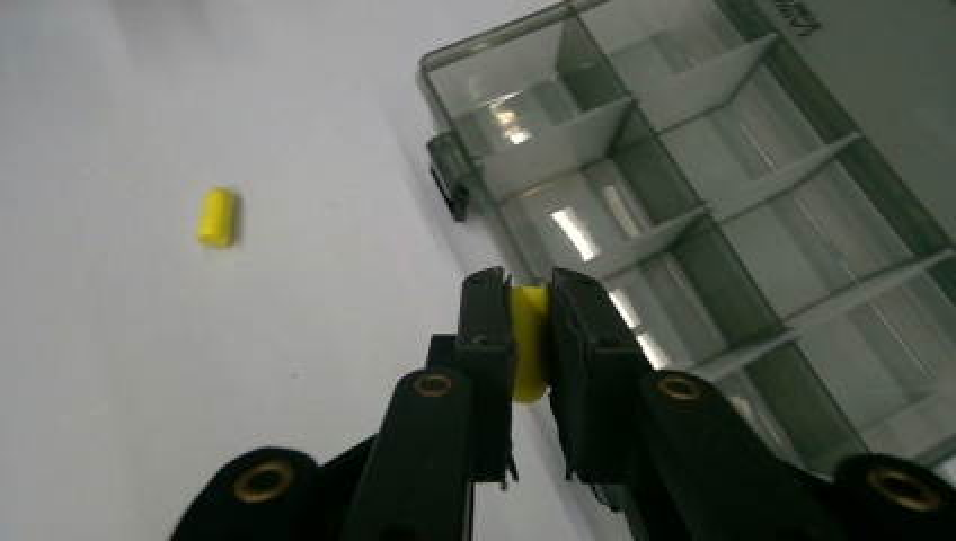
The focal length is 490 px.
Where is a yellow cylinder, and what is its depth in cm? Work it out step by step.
Location: (213, 235)
Edge pixels: (213, 244), (219, 188)
Apparent span = √((219 − 213)² + (244 − 188)²) = 56 px
Physical span ≈ 2.5 cm
Depth = focal length × physical span / apparent span = 490 × 2.5 / 56 = 21.9 cm
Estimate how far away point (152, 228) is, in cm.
21.4
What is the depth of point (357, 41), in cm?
24.0
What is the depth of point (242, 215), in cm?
21.5
